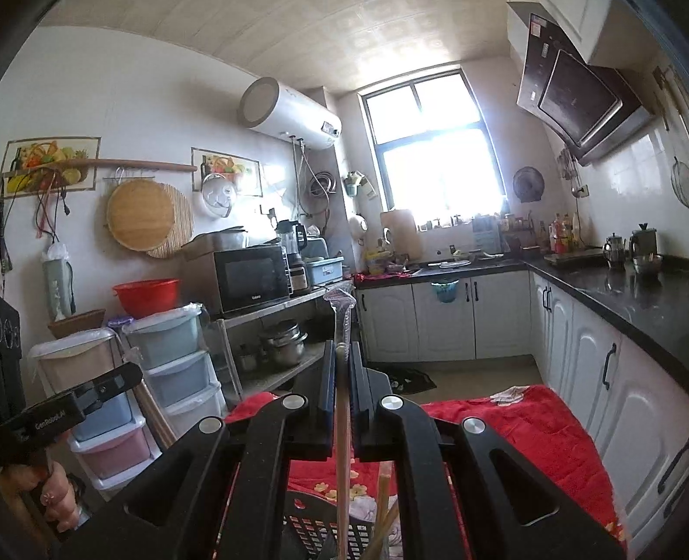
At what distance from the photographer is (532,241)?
167.4cm

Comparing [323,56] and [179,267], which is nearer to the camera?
[179,267]

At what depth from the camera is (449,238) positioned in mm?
2118

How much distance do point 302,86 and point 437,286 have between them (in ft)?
7.167

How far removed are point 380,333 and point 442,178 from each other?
1.455 meters

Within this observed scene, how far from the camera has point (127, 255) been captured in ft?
2.969

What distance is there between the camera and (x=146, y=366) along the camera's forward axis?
0.691 m

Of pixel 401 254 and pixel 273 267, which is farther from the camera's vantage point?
pixel 401 254

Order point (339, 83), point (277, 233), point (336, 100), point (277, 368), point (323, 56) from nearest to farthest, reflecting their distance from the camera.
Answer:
point (277, 368) < point (277, 233) < point (323, 56) < point (339, 83) < point (336, 100)

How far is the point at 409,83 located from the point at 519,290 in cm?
221.7

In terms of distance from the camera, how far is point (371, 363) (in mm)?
1991

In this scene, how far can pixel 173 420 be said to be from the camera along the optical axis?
0.722m

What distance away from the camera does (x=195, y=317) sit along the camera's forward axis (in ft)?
2.947

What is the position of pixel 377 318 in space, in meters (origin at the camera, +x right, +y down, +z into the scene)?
(0.239, 0.281, 1.924)

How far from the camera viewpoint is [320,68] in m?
1.834

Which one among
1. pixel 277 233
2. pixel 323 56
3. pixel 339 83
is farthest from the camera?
pixel 339 83

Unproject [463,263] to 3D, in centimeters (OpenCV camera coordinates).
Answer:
(85.2, -11.7, 178.0)

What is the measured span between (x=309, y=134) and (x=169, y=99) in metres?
1.097

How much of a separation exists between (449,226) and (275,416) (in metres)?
2.291

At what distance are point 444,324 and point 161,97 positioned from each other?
7.680 feet

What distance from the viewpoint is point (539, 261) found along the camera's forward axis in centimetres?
126.3

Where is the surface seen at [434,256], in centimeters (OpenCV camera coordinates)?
(77.3, -19.9, 219.7)

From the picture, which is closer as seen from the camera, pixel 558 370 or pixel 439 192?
pixel 558 370
